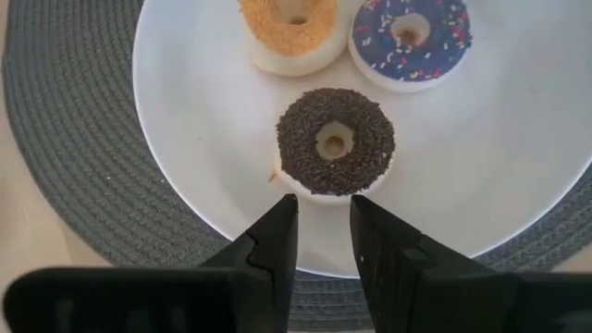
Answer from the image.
(1) In the photo, is the orange donut seen at (295, 27) further right or further left than the white plate seen at (185, 110)?
Solution: right
(2) Which way across the photo must the chocolate donut seen at (335, 141) be dragged so that it reaches the white plate seen at (185, 110)? Answer right or left.
Solution: left
(3) Which vertical image direction should the gripper follow to keep its distance from the orange donut seen at (295, 27)?
Solution: down
(4) Straight-line distance from the fingertips of the gripper to the purple donut seen at (410, 37): at most 160 mm? (Y/N)
Solution: Y
(5) Does a forward move of 30 mm leave the gripper's fingertips short of the chocolate donut seen at (335, 141)? (Y/N)
Solution: N
(6) Looking at the frame, which way is the purple donut seen at (410, 37) from the chocolate donut seen at (335, 141), up or down?
Solution: up
(7) Down or up: in the picture, where is the white plate seen at (185, 110) compared with the orange donut seen at (295, 27)?
Solution: down
